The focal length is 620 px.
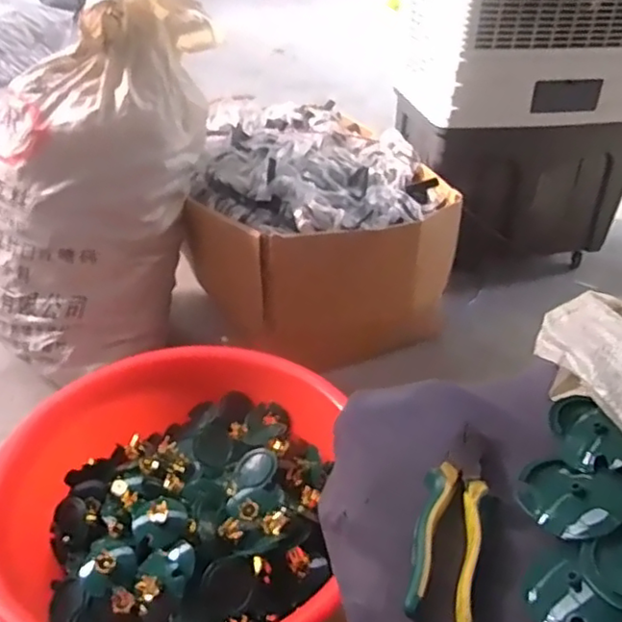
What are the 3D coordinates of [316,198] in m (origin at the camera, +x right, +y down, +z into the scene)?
(0.011, -0.208, 1.138)

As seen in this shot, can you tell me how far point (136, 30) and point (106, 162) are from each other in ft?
0.754

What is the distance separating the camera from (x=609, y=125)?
1421 mm

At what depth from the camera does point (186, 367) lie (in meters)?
1.134

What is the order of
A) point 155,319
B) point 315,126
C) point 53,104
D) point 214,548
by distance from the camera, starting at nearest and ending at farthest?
1. point 214,548
2. point 53,104
3. point 155,319
4. point 315,126

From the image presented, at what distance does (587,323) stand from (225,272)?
2.827 feet

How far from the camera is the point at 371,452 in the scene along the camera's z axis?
0.554 m

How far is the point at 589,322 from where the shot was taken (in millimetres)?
503

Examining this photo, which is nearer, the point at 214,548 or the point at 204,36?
the point at 214,548

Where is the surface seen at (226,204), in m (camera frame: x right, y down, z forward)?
(-0.172, -0.217, 1.251)

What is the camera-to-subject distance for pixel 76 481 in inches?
40.49

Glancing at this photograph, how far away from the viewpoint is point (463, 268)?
1635 millimetres

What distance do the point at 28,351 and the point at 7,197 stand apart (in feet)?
0.974

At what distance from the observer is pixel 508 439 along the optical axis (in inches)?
21.45

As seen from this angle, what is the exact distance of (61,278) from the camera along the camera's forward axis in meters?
1.145

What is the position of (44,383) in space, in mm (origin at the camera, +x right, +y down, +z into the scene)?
(-545, 148, 1261)

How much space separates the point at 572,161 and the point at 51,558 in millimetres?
1375

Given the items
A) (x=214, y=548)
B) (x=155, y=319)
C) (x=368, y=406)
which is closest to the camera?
(x=368, y=406)

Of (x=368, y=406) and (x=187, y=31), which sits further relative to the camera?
(x=187, y=31)

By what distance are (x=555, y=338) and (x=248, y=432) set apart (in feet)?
2.191

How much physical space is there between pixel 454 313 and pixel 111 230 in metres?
0.892

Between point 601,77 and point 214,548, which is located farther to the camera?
point 601,77

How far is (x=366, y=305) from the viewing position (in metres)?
1.247
